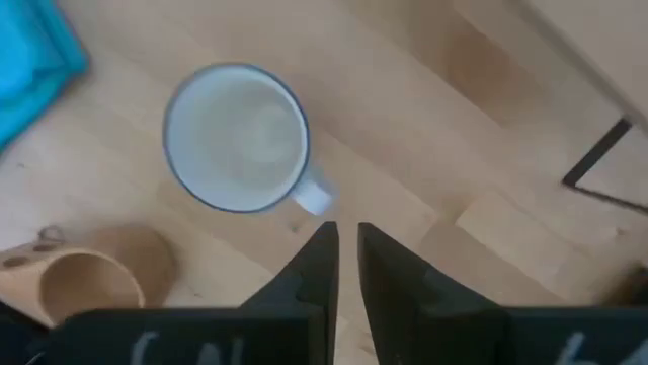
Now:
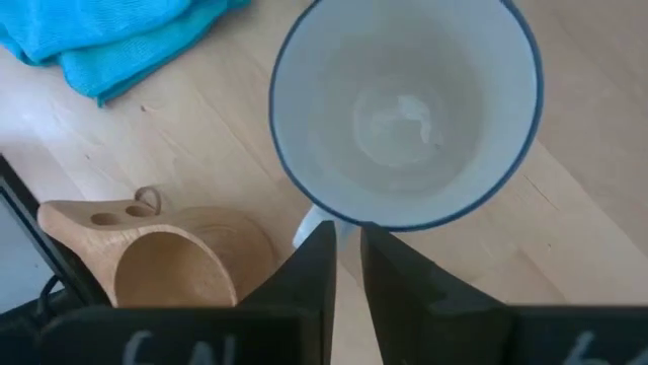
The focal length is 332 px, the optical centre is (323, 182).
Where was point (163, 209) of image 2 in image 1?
[66, 239]
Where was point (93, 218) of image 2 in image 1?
[5, 263]
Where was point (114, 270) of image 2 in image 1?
[37, 294]
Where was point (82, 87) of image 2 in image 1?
out of view
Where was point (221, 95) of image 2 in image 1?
[87, 141]
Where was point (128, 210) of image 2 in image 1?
[35, 249]
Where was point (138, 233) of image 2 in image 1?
[48, 262]
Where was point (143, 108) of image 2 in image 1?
[22, 165]
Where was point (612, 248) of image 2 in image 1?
[372, 181]
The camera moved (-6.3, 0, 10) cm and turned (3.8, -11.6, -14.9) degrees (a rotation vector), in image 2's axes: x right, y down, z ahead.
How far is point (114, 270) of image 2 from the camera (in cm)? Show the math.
Same point in image 1: (37, 294)
Lens distortion: small
Corrected for the turn = (37, 294) rotated by (-3.8, 11.6, 14.9) degrees = (116, 241)
Disparity in y = 241 − 270 = -29 px
Pixels from centre = 241 − 182 = 59 px
Depth = (focal length × move down − pixels from centre × move ahead) / disparity = (332 × 0 − 59 × 10) / (-29) = (0 − 590) / (-29) = -590 / (-29) = 20.3 cm
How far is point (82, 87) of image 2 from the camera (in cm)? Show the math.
Same point in image 1: out of view, so can't triangulate
Estimated depth ≈ 24.7 cm
